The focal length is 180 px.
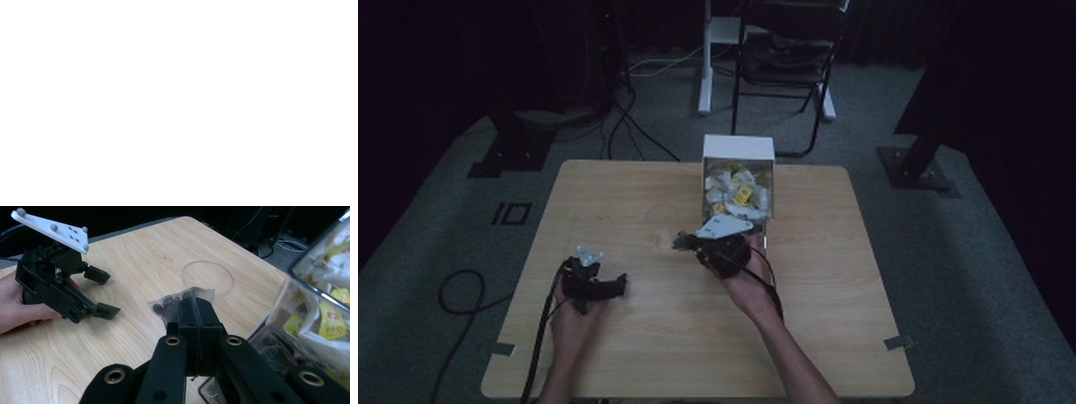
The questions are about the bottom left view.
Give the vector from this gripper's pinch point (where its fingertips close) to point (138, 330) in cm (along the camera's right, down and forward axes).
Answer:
(-6.6, 3.3, 16.9)

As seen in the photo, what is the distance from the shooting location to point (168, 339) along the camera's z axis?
0.244 ft

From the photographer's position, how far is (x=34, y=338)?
0.842 feet

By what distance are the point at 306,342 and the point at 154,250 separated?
1.225 ft

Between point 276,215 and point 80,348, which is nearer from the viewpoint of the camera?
point 80,348

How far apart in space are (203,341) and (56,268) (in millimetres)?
231

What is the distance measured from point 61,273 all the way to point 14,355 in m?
0.129

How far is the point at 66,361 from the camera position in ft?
0.786

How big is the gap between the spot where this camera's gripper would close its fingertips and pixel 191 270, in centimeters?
28.9

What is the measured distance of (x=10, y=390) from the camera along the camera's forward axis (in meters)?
0.212

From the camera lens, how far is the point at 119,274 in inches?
14.26

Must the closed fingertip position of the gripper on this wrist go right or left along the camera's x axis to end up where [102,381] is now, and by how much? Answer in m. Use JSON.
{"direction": "left", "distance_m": 0.031}

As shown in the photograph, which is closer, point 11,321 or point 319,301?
point 319,301

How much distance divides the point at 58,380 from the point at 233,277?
35.4cm

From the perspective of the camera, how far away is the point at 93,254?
1.292 ft

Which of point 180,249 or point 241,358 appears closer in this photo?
point 241,358

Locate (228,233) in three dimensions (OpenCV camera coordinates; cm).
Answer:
(48.0, -62.9, 157.8)

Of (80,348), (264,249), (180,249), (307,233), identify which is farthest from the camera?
(307,233)

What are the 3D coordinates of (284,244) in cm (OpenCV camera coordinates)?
(107.5, -59.3, 174.6)

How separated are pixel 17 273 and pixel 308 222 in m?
2.261

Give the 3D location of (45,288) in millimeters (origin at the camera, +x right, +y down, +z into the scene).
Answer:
(-154, -20, 211)

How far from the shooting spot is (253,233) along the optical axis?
1464mm

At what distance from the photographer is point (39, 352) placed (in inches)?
9.62

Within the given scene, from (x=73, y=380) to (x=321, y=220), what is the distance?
2234 mm

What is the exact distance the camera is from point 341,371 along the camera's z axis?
0.346 feet

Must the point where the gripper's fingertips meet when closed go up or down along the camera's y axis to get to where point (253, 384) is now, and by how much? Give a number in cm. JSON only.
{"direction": "down", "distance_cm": 1.6}

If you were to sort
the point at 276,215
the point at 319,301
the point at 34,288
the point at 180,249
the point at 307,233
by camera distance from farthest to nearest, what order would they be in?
the point at 307,233 → the point at 276,215 → the point at 180,249 → the point at 34,288 → the point at 319,301
